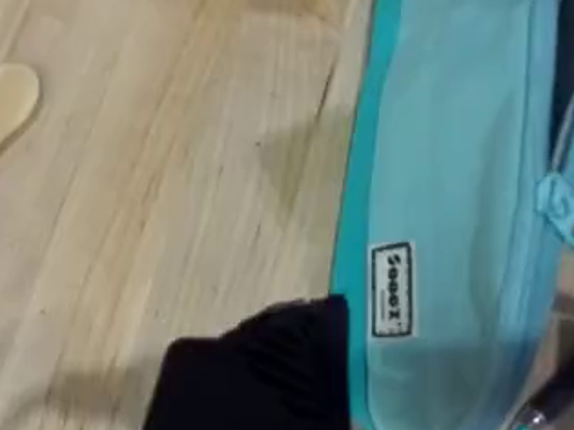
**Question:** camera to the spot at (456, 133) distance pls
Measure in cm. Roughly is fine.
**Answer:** 21 cm.

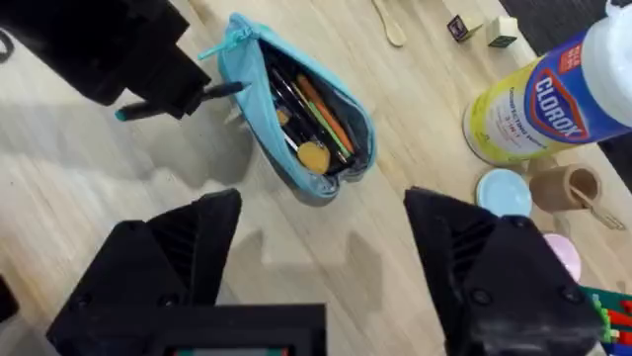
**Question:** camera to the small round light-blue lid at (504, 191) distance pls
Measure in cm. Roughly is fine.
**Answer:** 48 cm.

